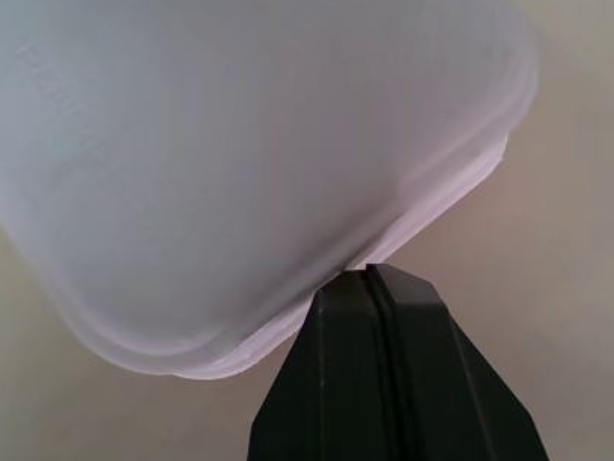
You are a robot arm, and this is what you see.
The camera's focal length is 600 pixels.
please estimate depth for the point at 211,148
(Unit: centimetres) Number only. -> 9.0
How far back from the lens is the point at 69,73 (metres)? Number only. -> 0.094
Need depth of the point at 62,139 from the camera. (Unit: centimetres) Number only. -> 9.0
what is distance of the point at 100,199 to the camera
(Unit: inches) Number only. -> 3.4
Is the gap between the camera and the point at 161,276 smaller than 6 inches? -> Yes.
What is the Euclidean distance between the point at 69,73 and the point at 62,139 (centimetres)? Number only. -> 1.2
